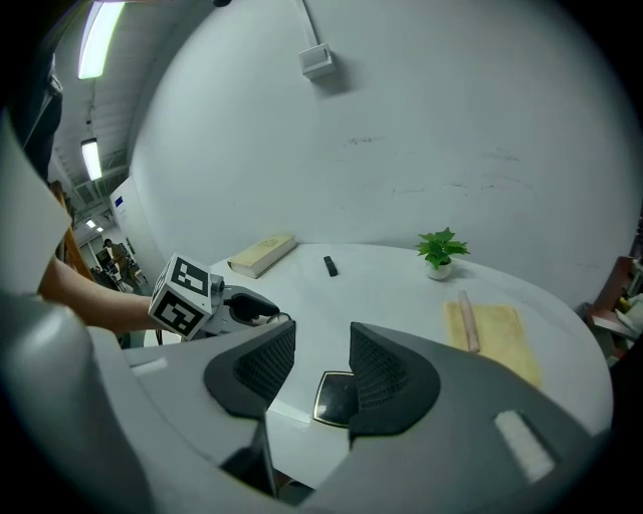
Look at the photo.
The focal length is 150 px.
### Tell me the distance from the viewpoint to pixel (277, 173). Use cm. Number only.
48.4

### Which has the larger distance to the camera, pixel (380, 137) or pixel (300, 349)?
pixel (380, 137)

### How much distance separates the camera from pixel (424, 187) (cm)? Number only.
35.3

### What's the range from the camera to pixel (248, 267) (cm)? Number only.
42.1

### At what distance from the camera does pixel (385, 299) appear (cm)? Number only.
28.0

### How far off is pixel (295, 122) from whoever took this picture (cm)? Number only.
37.8

### distance pixel (300, 349) and pixel (277, 173)
Use cm. Number only.
52.4

